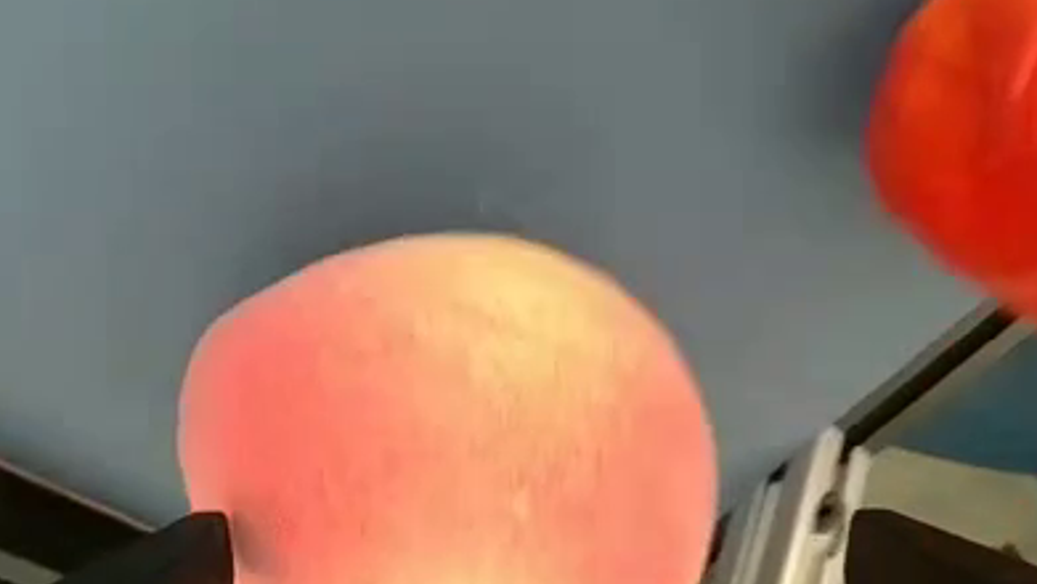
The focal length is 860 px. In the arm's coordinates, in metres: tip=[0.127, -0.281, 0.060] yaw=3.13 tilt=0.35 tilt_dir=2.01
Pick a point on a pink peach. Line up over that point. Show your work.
Pink peach: at (446, 484)
Going straight down, the gripper lands at: (531, 551)
Gap right in the picture ≈ -0.010 m
Gap up in the picture ≈ 0.010 m
Picture right, in the arm's axes = (cos(yaw), sin(yaw)) = (cos(3.13), sin(3.13)) = (-1.000, 0.012)
Picture up, in the arm's axes = (-sin(yaw), cos(yaw)) = (-0.012, -1.000)
Move = gap right × picture right + gap up × picture up = -0.010 × (-1.000, 0.012) + 0.010 × (-0.012, -1.000) = (0.010, -0.010) m
Target = tip + move = (0.127, -0.281) + (0.010, -0.010) = (0.137, -0.291) m
Distance to move = √(0.010² + (-0.010)²) = 0.014 m
Lined up before the move (within 0.02 m)? 0.014 < 0.02, so yes
